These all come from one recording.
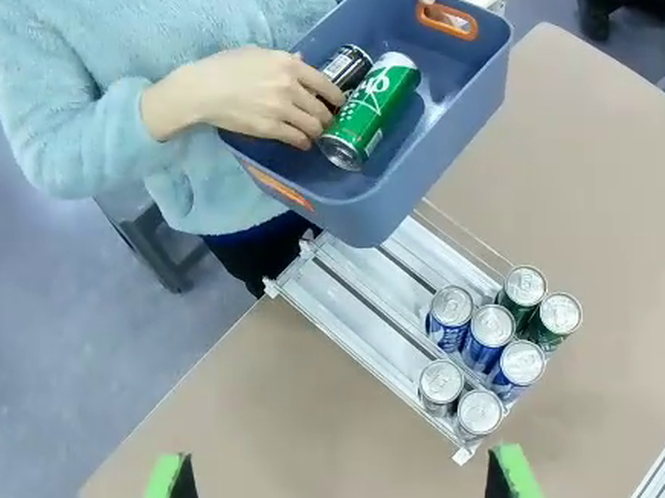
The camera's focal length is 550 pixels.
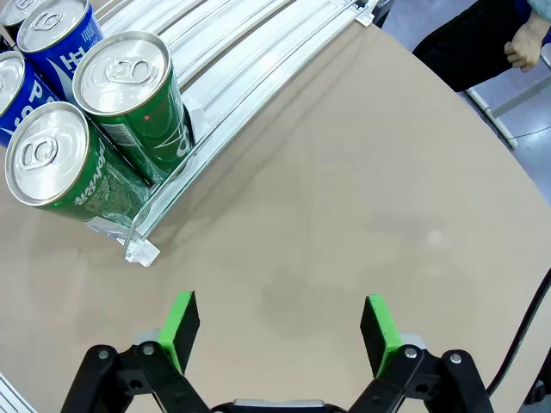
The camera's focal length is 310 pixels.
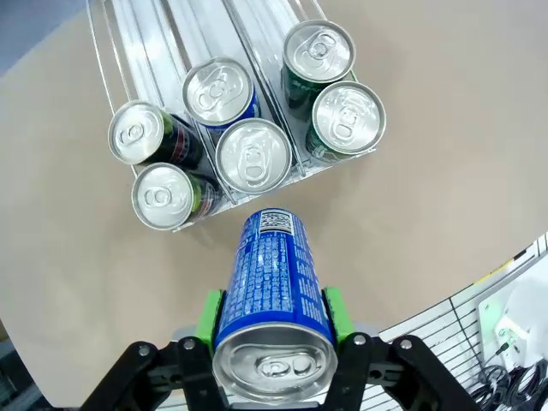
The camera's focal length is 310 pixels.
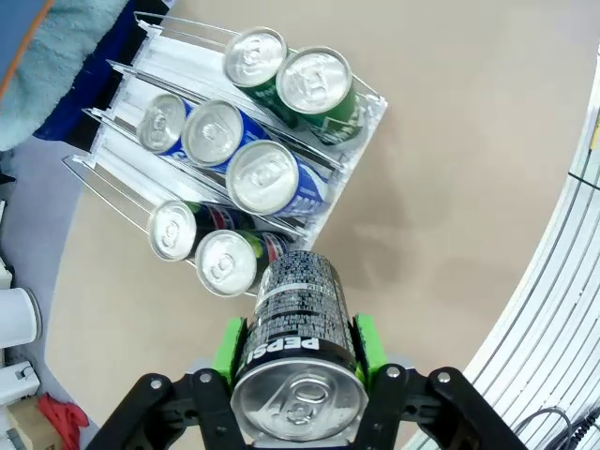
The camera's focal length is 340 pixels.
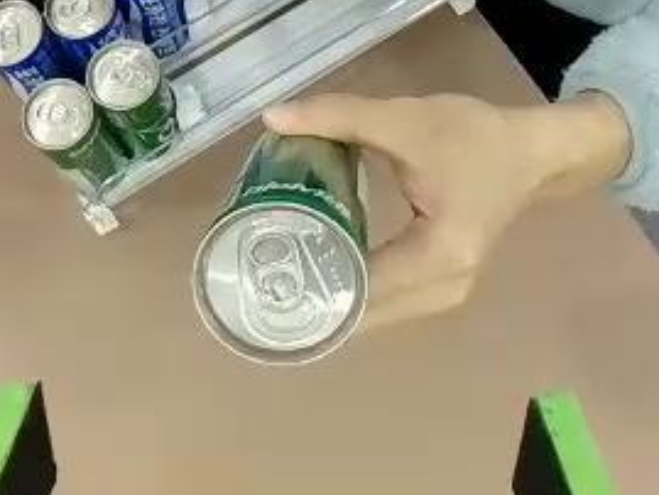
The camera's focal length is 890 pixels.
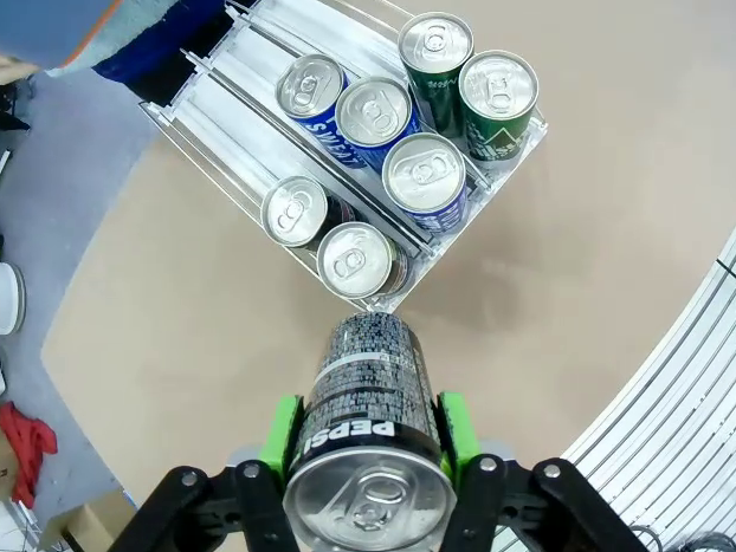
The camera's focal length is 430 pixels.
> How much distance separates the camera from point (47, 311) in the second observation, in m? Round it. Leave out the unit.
0.2
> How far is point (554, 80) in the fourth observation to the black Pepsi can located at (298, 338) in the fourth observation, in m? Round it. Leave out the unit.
0.4
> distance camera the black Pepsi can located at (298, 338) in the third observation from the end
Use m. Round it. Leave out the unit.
0.1
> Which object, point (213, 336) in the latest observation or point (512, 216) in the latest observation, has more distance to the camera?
point (213, 336) in the latest observation
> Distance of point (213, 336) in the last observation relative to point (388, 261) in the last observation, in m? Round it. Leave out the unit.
0.3
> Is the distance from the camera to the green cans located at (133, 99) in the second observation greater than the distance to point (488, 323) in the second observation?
Nope
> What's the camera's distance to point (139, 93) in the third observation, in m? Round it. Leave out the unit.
0.3
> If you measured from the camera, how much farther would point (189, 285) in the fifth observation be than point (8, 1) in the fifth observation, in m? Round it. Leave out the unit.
0.1
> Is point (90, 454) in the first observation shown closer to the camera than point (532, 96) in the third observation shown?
Nope
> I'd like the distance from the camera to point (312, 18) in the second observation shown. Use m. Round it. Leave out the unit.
0.3
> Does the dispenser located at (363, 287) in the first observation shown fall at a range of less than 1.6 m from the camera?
Yep
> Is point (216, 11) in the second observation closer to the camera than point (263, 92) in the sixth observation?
Yep
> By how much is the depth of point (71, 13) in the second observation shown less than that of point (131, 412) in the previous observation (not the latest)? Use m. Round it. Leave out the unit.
0.6
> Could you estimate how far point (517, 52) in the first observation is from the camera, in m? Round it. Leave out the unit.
0.9
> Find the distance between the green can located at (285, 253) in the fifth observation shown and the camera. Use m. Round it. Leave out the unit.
0.3
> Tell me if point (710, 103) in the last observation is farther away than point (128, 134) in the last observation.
Nope
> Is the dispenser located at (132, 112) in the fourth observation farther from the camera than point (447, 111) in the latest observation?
Yep
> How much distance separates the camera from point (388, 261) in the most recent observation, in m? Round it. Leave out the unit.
0.3
